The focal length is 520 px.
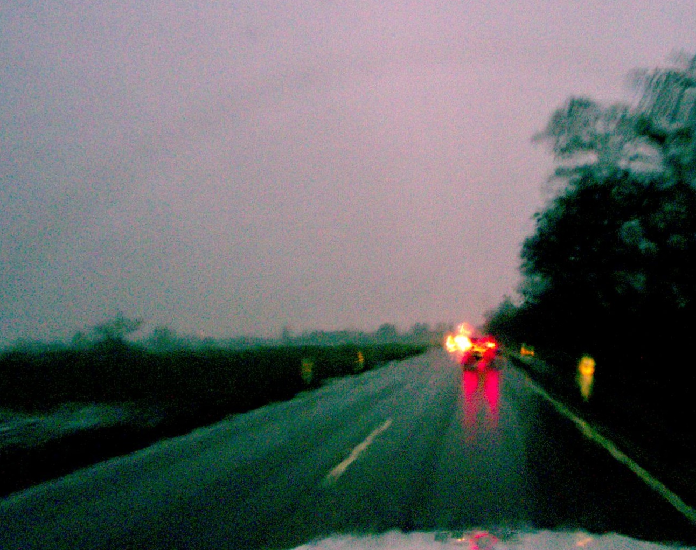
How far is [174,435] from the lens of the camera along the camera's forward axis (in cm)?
1057

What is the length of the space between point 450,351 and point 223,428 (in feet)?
52.3

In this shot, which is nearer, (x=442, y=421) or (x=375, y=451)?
(x=375, y=451)

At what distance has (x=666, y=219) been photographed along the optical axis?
662 inches

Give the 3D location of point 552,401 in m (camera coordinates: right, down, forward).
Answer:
(4.76, 2.90, 11.30)

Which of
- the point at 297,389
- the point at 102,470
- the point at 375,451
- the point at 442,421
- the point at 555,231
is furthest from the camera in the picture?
the point at 555,231

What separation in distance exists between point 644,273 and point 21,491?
79.0ft

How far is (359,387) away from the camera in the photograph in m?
27.3

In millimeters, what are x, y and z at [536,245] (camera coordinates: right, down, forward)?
(9543, -1543, 25388)

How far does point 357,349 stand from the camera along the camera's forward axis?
90.4ft

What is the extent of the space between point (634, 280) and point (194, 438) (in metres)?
20.5

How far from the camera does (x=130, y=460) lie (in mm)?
8205

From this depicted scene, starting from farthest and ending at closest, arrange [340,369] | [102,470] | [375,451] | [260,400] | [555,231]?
[555,231] → [340,369] → [260,400] → [102,470] → [375,451]

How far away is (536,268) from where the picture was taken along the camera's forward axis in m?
26.8

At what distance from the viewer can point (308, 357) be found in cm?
1950

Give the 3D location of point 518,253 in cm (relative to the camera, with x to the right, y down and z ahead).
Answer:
(1048, -131, 3092)

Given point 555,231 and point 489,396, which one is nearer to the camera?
point 489,396

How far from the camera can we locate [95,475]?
7.56 metres

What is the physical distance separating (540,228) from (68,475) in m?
30.0

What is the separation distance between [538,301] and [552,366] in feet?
70.9

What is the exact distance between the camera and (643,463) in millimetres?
5628

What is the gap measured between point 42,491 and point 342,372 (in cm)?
2070

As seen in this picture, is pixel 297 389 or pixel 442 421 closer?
pixel 442 421
